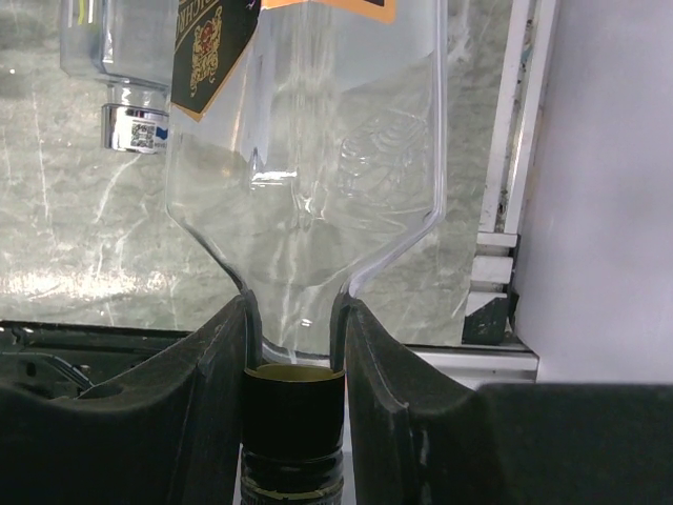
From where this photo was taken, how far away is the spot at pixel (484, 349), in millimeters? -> 373 millimeters.
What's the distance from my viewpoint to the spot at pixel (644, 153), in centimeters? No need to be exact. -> 27 centimeters.
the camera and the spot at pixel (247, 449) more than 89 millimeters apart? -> Yes.
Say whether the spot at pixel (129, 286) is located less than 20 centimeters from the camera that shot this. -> No.
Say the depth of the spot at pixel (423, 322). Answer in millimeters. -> 352 millimeters.
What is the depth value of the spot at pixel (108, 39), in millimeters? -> 196 millimeters.
